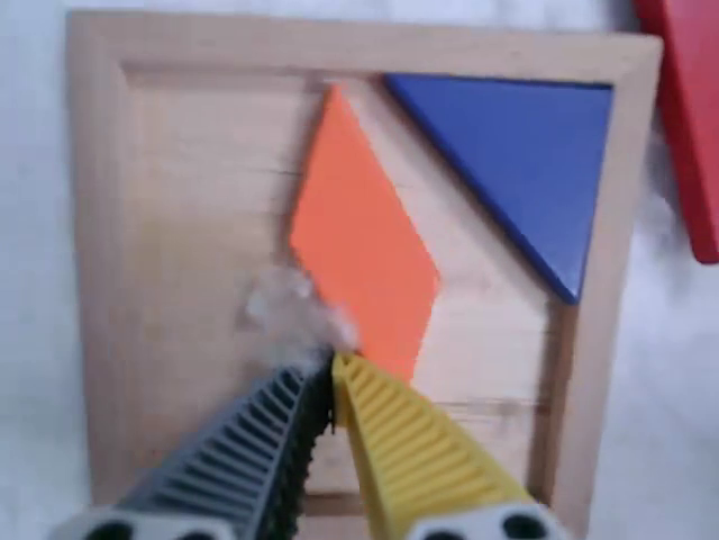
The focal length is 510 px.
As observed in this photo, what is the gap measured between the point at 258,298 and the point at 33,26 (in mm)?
73

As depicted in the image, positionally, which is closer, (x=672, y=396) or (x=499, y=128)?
(x=499, y=128)

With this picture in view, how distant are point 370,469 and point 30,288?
0.086m

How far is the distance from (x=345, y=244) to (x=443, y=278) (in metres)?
0.025

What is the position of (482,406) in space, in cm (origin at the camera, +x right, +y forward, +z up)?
(3.1, 12.7, -3.4)

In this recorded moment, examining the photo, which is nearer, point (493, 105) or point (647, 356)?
point (493, 105)

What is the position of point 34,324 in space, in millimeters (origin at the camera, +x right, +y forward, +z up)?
(-74, 116, -12)

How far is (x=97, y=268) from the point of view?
0.115m

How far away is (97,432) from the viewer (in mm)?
122

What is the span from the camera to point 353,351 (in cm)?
12.1

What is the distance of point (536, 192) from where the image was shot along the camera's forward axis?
0.111m

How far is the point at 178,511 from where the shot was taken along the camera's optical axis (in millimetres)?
78

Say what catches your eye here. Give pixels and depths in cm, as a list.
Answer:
- red triangle (686, 113): 10.8 cm
- dark blue triangle (512, 159): 11.0 cm
- orange parallelogram (362, 263): 11.6 cm
- square wooden tray (97, 225): 11.3 cm

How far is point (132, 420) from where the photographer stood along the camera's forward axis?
0.401 feet

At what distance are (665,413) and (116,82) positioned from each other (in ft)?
0.500

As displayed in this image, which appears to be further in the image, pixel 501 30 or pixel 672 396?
pixel 672 396

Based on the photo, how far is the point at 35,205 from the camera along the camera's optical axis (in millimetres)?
111

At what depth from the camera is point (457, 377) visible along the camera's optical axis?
0.125 m
